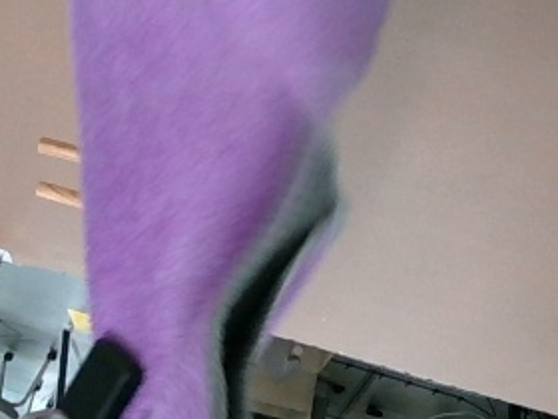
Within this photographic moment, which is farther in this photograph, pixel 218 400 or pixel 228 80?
pixel 218 400

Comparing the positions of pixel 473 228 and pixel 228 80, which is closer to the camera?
pixel 228 80

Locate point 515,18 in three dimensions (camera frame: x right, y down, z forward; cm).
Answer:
(17.9, -14.4, 57.7)

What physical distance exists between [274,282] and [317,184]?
0.133ft

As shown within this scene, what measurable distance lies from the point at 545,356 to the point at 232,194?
35.94 inches

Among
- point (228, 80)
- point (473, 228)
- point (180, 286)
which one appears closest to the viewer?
point (228, 80)

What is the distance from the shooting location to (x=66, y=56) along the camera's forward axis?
770 mm

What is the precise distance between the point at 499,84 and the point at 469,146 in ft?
0.31

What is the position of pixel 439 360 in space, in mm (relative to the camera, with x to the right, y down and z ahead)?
(246, 230, 1178)

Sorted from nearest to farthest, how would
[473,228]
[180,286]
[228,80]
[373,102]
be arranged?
1. [228,80]
2. [180,286]
3. [373,102]
4. [473,228]

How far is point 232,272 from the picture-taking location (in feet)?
0.92

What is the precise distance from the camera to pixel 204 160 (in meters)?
0.27

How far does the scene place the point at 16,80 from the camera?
0.83 m

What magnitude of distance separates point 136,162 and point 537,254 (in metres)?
0.67

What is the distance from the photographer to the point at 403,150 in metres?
0.76

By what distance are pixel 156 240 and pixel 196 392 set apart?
60 millimetres

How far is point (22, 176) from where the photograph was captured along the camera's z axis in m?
1.02

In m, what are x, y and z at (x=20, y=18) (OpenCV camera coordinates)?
(-0.247, -0.182, 0.740)

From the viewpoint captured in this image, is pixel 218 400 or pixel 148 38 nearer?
pixel 148 38

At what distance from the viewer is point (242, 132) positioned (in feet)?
0.88

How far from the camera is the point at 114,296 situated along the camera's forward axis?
30.6 centimetres

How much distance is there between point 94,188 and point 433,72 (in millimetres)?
424

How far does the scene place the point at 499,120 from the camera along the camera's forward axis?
2.231 feet
